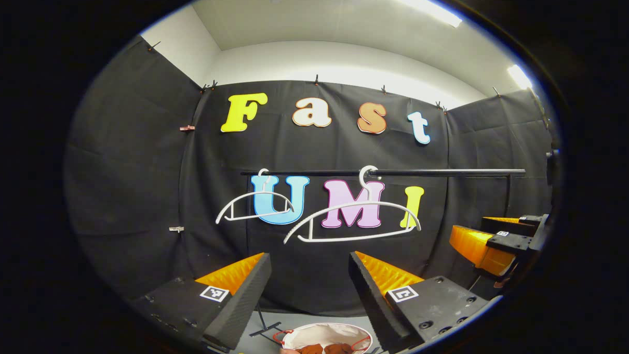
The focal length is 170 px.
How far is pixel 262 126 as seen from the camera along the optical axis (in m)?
0.976

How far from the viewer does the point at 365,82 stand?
1083 mm

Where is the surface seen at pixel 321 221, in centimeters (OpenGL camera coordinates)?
(4.2, -28.4, -89.9)

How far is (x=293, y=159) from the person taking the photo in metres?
0.974

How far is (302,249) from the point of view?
0.882 m

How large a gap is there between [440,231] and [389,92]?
1291 mm

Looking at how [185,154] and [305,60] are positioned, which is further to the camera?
[305,60]

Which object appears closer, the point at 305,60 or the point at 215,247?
the point at 215,247

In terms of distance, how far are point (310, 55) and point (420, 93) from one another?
42.51 inches

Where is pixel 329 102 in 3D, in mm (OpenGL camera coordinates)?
(99, 566, -1003)

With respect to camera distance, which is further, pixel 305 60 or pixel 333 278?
pixel 305 60

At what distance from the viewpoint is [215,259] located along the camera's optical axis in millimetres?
837

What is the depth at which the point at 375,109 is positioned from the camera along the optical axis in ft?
3.293

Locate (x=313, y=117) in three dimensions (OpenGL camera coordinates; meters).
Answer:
(-0.002, 0.431, -0.993)

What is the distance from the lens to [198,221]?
0.854 meters

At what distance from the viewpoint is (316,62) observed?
1.142m

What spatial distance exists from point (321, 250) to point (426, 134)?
3.837 feet

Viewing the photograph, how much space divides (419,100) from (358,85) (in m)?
0.541

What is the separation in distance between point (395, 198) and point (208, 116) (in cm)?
142.9

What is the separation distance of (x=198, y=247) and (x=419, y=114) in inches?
76.19

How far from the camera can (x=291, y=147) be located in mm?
977
